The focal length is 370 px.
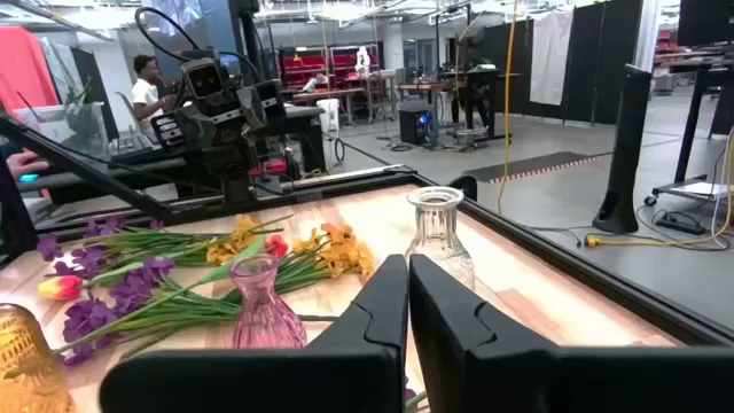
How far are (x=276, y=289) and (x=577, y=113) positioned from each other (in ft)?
19.222

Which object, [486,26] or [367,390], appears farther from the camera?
[486,26]

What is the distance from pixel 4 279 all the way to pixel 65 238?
14.0 cm

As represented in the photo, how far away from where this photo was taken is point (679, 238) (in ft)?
7.901

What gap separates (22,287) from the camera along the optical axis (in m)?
0.521

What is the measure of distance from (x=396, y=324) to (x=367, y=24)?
567.0 cm

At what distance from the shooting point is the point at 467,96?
15.626ft

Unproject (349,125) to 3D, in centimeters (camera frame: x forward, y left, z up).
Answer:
(543.2, 31.4, 123.0)

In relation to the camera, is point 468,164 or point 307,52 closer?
point 468,164

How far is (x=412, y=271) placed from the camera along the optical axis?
9.1 cm

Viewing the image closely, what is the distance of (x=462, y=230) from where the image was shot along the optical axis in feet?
1.891

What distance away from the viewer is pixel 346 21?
5052mm

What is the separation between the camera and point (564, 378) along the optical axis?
0.035 metres

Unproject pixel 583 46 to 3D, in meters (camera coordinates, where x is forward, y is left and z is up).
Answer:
(5.013, -2.889, 2.225)

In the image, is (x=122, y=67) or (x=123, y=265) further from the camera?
(x=122, y=67)

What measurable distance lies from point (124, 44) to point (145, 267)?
520.1 centimetres

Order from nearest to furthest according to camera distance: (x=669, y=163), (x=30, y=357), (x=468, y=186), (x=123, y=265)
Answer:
(x=30, y=357) → (x=123, y=265) → (x=468, y=186) → (x=669, y=163)

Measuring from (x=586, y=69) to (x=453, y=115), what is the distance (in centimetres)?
190.8

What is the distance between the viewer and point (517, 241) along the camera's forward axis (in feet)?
1.706

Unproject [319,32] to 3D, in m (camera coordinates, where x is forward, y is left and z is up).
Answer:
(5.015, 0.695, 2.400)

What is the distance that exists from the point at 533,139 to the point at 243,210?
523.8 cm

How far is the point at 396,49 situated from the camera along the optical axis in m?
5.220

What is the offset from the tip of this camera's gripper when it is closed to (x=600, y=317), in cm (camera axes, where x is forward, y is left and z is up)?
(25.4, -21.5, -8.7)

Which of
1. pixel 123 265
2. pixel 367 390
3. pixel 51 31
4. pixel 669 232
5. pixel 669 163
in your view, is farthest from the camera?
pixel 51 31

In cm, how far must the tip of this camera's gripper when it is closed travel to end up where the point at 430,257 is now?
23.2

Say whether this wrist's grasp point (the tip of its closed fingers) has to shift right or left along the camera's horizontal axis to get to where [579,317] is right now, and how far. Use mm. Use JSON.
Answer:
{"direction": "right", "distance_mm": 196}

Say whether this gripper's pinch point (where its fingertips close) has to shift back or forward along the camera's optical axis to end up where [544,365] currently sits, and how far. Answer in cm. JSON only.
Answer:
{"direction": "back", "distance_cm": 7.1}
